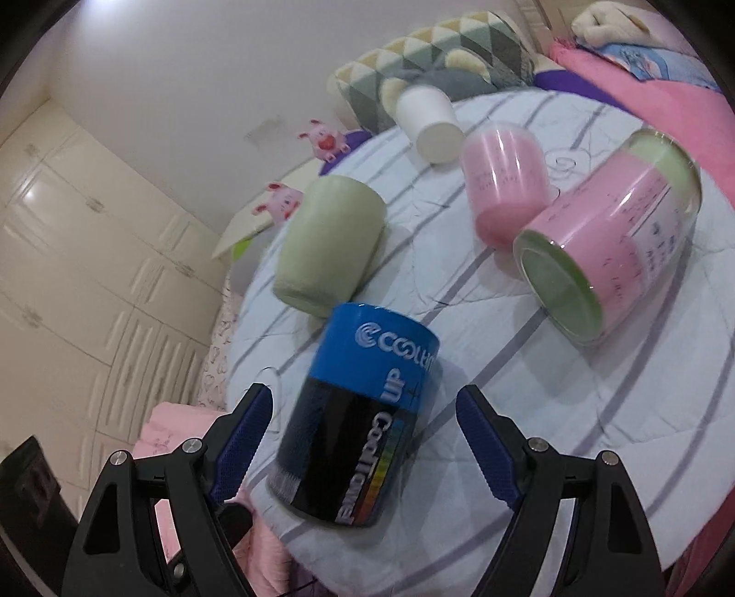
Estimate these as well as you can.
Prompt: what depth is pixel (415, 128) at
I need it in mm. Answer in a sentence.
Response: Pixel (415, 128) lies at roughly 231 millimetres from the camera.

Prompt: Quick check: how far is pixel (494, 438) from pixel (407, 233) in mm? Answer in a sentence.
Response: A straight line from pixel (494, 438) to pixel (407, 233) would be 187 millimetres long.

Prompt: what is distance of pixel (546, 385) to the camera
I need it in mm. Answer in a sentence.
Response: Along the camera's viewing axis, pixel (546, 385) is 119 millimetres out.

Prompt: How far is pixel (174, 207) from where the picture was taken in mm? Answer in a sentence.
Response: The camera is separated from pixel (174, 207) by 1526 millimetres.

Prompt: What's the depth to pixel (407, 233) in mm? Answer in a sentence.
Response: The range from the camera to pixel (407, 233) is 231 millimetres.

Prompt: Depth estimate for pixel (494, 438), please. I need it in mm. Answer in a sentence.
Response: The distance from the camera to pixel (494, 438) is 78 millimetres.

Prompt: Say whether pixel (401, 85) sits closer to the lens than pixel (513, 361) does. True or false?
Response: false

